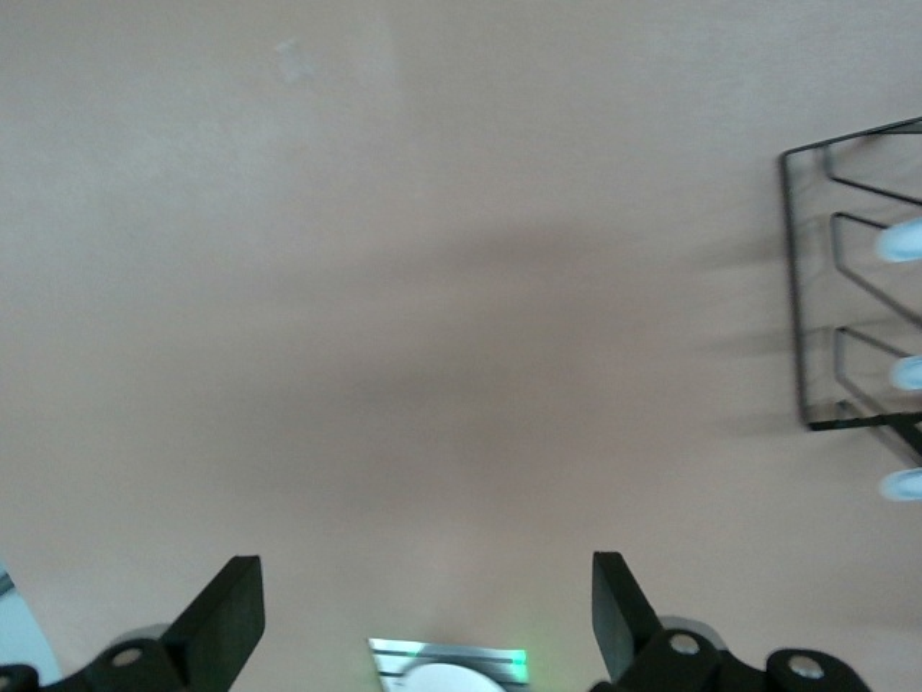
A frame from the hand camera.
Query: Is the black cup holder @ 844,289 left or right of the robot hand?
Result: right
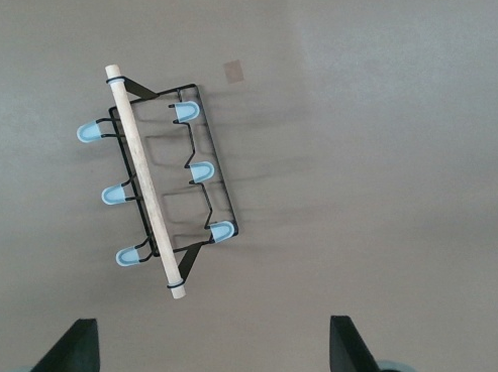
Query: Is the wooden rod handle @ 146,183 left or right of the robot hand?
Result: left
